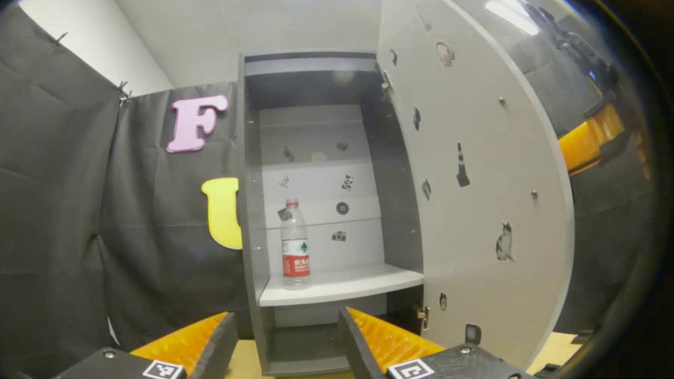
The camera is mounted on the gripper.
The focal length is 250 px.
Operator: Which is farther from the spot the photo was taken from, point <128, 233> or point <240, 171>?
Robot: point <128, 233>
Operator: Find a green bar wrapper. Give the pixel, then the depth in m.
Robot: not in the image
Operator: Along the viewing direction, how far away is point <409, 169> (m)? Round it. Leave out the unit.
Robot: 0.55
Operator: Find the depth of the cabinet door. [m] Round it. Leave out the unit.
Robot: 0.30
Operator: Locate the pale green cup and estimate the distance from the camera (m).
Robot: no pale green cup in this image
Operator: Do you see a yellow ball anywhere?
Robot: nope
